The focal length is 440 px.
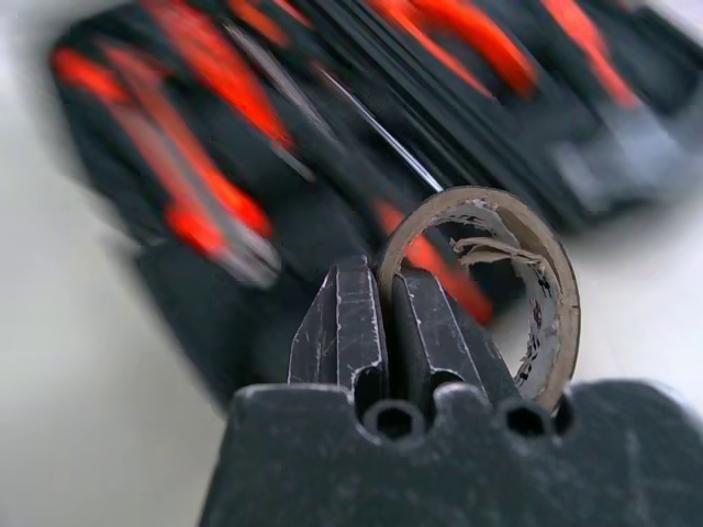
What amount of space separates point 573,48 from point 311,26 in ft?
0.454

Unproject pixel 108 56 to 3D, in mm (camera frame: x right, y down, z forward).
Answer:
(-120, -101, 218)

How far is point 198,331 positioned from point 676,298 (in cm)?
20.2

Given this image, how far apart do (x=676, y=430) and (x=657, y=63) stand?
25.9 cm

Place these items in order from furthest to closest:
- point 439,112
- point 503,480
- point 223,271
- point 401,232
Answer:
point 439,112 → point 223,271 → point 401,232 → point 503,480

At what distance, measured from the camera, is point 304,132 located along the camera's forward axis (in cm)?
20.2

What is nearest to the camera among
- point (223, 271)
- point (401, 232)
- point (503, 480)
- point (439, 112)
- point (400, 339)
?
point (503, 480)

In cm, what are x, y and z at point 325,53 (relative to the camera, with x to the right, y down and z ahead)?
(-1.1, -10.7, 22.7)

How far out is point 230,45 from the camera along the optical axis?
228mm

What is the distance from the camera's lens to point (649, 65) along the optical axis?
0.233m

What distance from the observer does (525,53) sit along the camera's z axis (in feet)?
0.755

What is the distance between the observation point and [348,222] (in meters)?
0.183

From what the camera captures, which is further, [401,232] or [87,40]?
[87,40]

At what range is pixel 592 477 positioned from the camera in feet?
0.138

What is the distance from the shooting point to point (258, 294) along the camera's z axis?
0.555ft

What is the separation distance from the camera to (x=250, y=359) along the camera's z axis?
0.506 feet

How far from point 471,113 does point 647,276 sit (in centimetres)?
10.9

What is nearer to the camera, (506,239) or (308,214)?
(506,239)

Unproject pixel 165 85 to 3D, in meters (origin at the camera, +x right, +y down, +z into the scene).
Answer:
(-0.090, -0.086, 0.215)

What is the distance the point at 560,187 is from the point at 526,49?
0.286 feet

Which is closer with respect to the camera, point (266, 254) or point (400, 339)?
point (400, 339)

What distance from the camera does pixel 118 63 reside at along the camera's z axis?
21.7 cm

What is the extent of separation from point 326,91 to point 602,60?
0.143 metres
